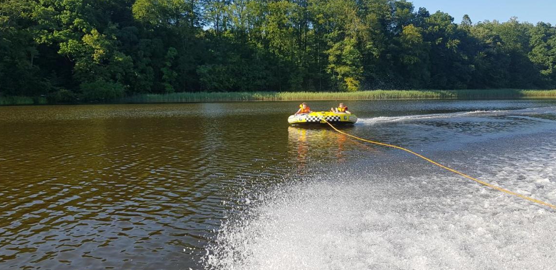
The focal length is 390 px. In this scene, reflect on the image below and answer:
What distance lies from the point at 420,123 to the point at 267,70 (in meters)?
47.7

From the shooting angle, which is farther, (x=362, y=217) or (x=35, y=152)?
(x=35, y=152)

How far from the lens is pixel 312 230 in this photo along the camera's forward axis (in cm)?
594

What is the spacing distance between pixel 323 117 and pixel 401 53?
6195 centimetres

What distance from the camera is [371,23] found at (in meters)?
70.4

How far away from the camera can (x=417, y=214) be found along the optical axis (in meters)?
6.54

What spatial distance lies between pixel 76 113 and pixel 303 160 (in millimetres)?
23719

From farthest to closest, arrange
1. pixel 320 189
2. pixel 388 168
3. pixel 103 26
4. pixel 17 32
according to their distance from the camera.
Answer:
pixel 103 26 > pixel 17 32 > pixel 388 168 > pixel 320 189

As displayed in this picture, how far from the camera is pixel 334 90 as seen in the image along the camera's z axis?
227 feet

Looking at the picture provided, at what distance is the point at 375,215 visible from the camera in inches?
258

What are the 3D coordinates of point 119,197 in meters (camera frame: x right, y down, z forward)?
(-3.14, 1.23, 7.77)

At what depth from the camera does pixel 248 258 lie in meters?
5.07

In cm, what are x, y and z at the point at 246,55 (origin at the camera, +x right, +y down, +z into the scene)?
(-554, -1371, 6817)

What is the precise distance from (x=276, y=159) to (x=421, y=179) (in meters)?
4.22

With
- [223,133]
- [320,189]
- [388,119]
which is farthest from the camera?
[388,119]

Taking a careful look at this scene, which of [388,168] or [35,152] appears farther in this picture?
[35,152]

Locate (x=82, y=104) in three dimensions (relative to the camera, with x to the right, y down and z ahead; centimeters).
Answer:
(-2121, -331, 4275)

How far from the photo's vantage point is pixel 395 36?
259 ft

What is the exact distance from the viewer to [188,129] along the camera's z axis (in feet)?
62.8

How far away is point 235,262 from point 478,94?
68257mm

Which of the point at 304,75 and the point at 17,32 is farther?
the point at 304,75

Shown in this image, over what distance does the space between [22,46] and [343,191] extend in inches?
1970

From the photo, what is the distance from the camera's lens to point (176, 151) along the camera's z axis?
12.7 metres
